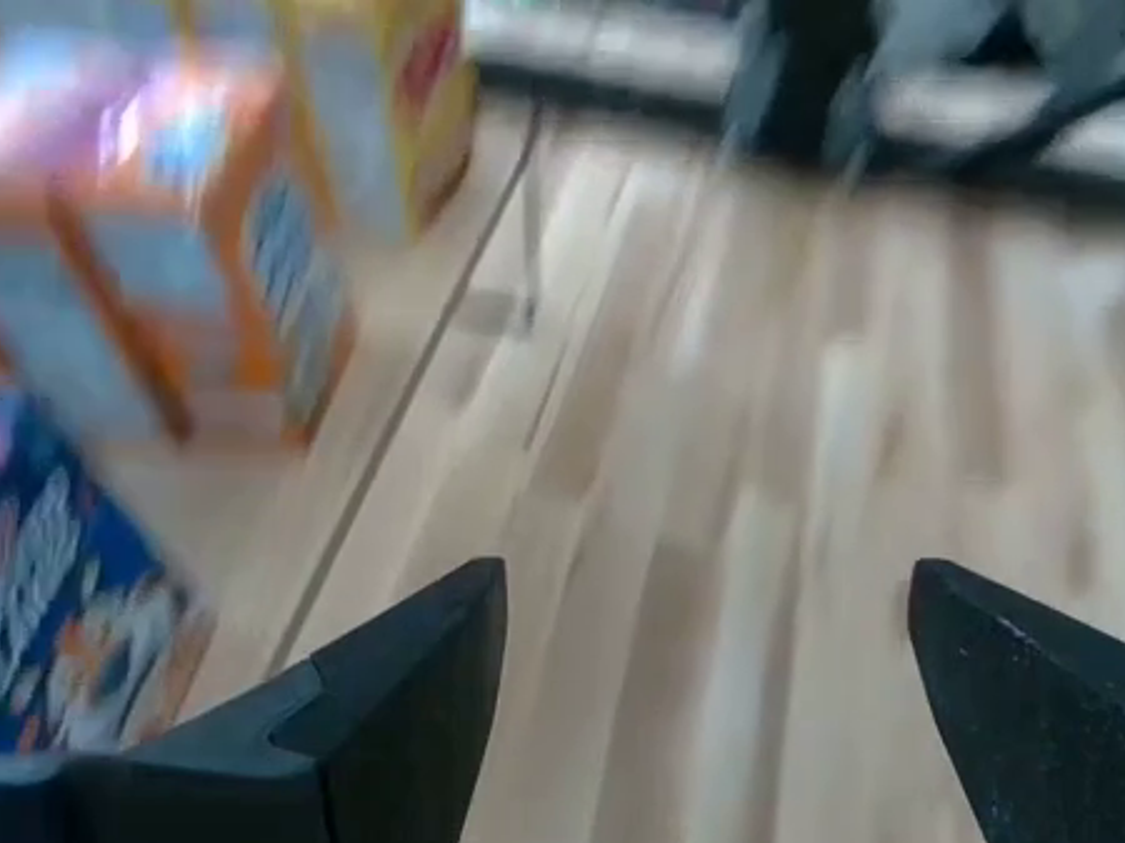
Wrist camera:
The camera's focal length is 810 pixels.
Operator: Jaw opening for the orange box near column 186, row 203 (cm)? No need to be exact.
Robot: 7
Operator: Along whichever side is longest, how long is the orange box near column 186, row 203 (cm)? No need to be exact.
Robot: 13
